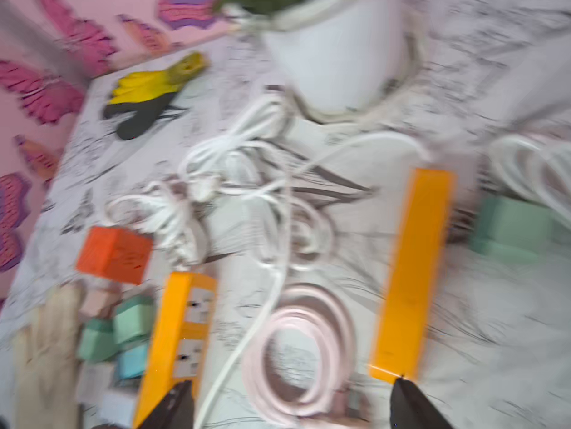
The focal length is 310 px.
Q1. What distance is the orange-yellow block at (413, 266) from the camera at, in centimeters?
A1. Approximately 22.9 cm.

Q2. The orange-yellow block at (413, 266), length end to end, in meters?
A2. About 0.154 m.

